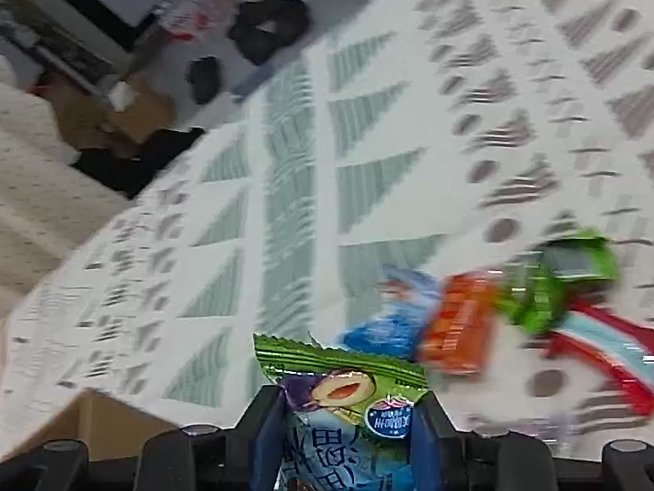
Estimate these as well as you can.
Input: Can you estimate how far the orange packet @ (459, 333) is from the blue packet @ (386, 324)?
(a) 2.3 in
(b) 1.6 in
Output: (b) 1.6 in
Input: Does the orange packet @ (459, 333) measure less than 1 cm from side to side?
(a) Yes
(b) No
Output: (b) No
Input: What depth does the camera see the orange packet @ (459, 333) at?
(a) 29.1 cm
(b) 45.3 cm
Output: (a) 29.1 cm
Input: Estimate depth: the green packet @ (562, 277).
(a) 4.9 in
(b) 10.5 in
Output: (b) 10.5 in
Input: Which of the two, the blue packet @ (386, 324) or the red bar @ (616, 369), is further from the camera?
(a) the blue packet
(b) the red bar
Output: (a) the blue packet
